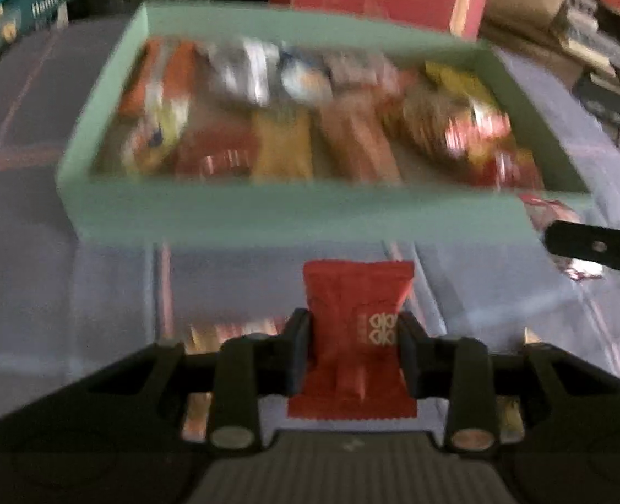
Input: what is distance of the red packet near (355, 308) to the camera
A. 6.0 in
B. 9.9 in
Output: A
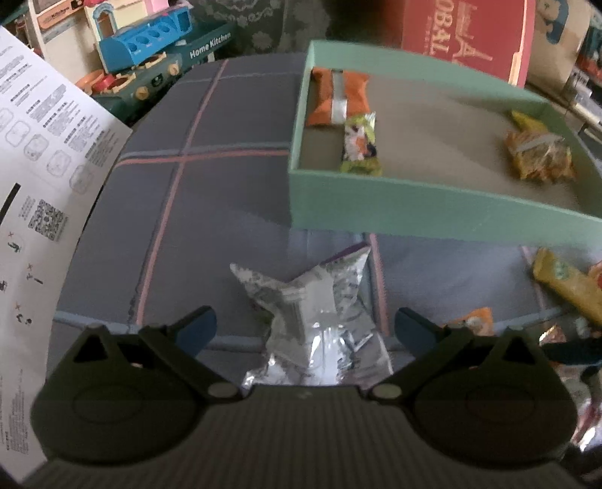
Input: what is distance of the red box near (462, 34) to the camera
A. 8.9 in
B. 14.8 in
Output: B
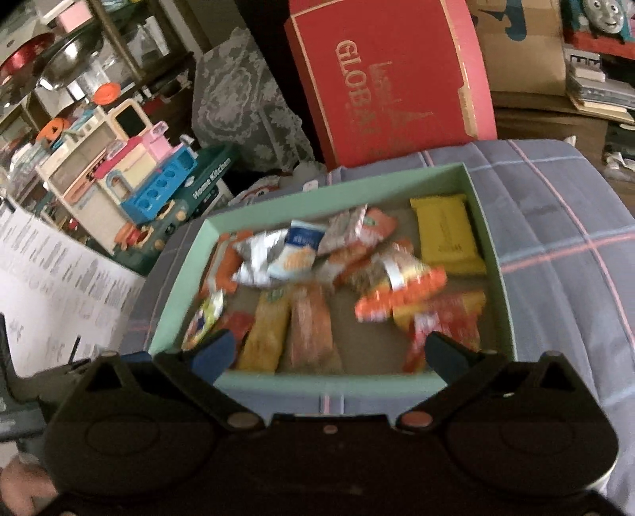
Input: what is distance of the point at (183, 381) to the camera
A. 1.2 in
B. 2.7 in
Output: B
